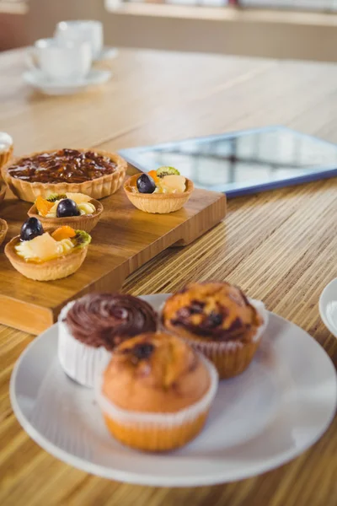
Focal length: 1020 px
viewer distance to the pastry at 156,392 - 24.7in
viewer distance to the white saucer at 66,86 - 63.9in
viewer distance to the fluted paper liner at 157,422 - 24.8in
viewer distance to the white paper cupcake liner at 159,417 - 24.7in
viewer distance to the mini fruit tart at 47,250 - 32.9in
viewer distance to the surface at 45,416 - 26.2in
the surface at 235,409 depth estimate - 27.1in
